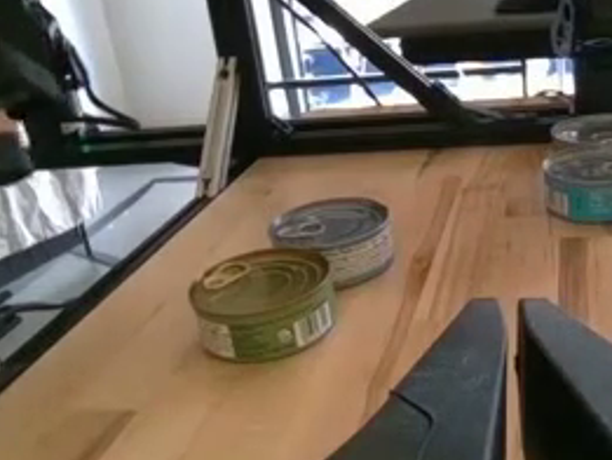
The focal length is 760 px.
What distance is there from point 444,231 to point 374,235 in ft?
0.28

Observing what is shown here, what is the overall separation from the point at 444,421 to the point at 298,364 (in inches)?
15.00

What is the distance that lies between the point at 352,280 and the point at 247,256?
7.0 cm

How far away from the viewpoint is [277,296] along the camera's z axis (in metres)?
0.47

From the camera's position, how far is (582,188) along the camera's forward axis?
536 mm

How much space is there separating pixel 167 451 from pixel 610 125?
1.398ft

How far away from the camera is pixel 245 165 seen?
83.5cm

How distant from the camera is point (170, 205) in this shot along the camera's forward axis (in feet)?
2.61

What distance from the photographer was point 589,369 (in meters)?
0.08

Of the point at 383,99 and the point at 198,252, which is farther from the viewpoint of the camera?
the point at 383,99

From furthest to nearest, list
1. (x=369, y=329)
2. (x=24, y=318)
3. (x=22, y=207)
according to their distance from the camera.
(x=22, y=207) > (x=24, y=318) > (x=369, y=329)

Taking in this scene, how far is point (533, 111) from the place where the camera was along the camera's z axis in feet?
2.48

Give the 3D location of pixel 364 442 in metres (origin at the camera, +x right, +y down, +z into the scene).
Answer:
(0.005, 0.018, 0.067)

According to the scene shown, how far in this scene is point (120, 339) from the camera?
1.685ft

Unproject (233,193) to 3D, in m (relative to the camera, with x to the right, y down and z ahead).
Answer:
(-0.064, -0.034, 0.741)

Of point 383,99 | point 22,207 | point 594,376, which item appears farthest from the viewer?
point 22,207

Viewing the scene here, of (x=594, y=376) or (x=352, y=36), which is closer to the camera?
(x=594, y=376)

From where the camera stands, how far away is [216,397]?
1.417 ft

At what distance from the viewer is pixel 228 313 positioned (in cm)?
45.9

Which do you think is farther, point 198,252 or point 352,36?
point 352,36

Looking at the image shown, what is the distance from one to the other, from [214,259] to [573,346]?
531 mm

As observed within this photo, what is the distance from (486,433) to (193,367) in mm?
411

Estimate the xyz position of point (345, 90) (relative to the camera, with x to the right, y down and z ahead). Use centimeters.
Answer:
(4.8, -16.2, 88.9)
